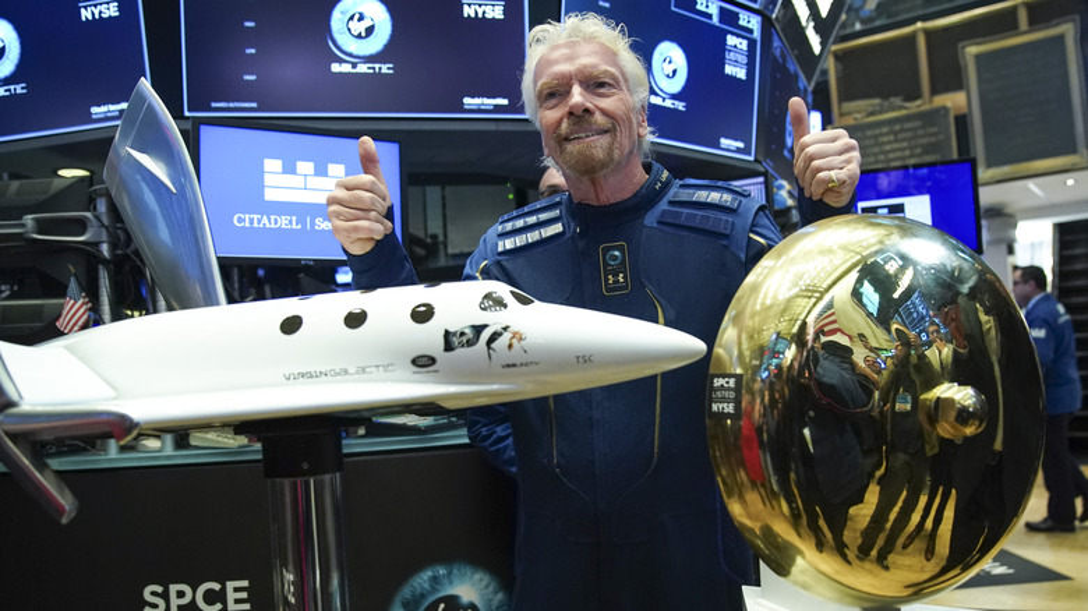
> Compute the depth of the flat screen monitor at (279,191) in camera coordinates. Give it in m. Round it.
Approx. 3.0 m
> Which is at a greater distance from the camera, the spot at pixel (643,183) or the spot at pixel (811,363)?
The spot at pixel (643,183)
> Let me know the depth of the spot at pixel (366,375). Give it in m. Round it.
Approx. 1.4 m
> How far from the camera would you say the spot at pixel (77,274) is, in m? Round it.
Approx. 2.5 m
